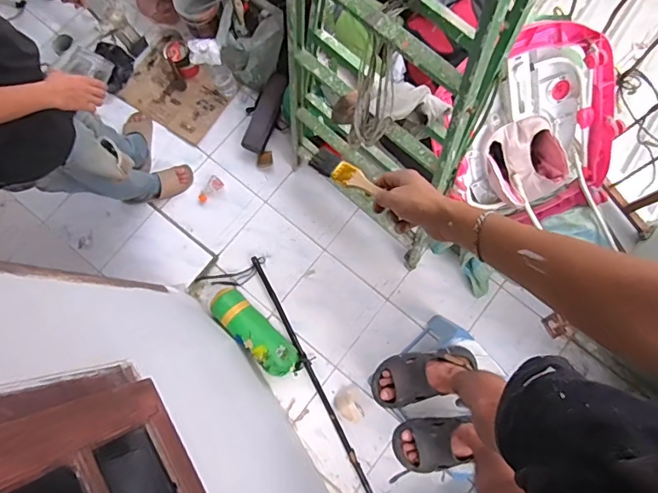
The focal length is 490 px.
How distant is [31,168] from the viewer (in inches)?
45.09

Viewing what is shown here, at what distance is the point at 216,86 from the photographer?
1.90 m

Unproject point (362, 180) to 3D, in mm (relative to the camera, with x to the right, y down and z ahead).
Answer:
(45, -88, 635)

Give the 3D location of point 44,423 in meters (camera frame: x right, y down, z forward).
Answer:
(-0.341, 0.210, 0.637)

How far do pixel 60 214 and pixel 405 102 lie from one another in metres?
1.38

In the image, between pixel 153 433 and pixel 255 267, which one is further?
pixel 255 267

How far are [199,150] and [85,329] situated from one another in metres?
1.00

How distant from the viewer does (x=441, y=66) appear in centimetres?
77.2

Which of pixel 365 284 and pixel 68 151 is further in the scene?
pixel 365 284

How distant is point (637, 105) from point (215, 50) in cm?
138.5

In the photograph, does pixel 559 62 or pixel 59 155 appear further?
pixel 559 62

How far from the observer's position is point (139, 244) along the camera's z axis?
177.2cm

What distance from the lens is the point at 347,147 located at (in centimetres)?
135.3

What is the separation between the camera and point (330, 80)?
1.10m

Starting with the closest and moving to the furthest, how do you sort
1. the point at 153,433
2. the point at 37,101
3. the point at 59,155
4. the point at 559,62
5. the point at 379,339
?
the point at 153,433 → the point at 37,101 → the point at 59,155 → the point at 559,62 → the point at 379,339

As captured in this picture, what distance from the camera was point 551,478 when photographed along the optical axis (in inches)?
21.84

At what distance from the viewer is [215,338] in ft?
5.13

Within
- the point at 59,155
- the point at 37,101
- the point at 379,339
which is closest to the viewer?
the point at 37,101

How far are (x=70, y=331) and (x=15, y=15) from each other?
1.59 metres

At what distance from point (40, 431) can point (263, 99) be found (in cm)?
142.7

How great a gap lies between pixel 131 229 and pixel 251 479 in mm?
921

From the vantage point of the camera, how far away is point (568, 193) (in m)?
1.53

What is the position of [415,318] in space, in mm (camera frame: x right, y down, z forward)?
(311, 250, 1753)
